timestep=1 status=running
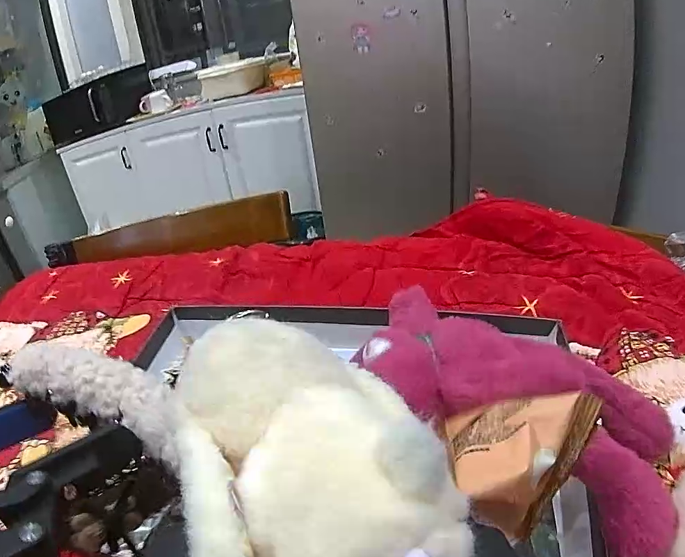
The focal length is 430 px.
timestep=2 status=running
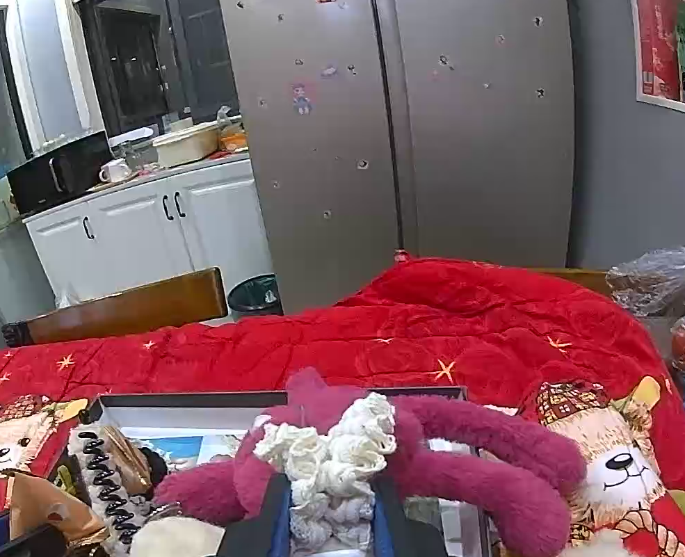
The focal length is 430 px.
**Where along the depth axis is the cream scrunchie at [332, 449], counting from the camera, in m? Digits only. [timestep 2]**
0.117

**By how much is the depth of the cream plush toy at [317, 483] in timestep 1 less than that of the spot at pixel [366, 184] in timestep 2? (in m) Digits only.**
1.096

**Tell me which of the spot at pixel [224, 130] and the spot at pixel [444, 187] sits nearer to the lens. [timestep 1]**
spot at pixel [444, 187]

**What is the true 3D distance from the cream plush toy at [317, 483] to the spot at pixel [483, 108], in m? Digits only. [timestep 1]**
1.160

